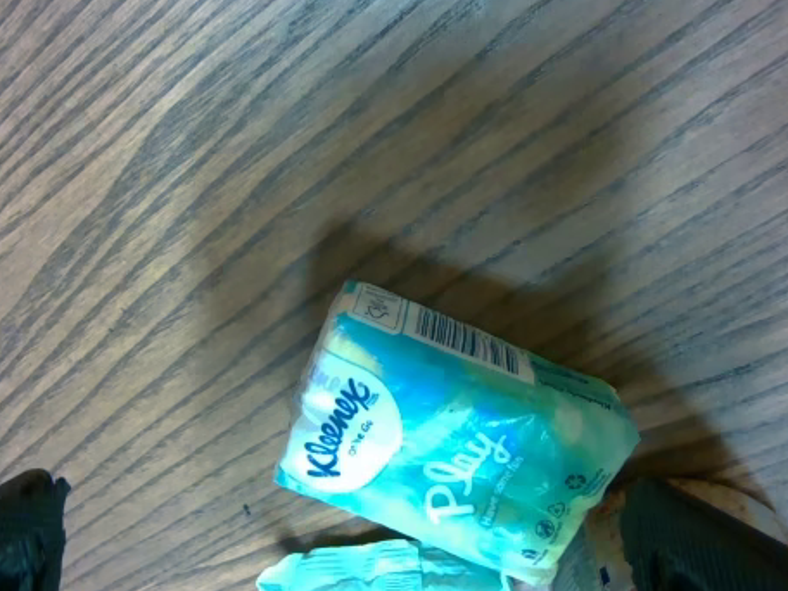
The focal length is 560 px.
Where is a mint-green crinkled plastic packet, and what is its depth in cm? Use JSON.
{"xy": [458, 439], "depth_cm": 11.9}
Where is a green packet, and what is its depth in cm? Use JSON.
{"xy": [389, 574], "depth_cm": 18.2}
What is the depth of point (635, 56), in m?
0.12
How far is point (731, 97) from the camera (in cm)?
11.8
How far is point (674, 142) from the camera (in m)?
0.12
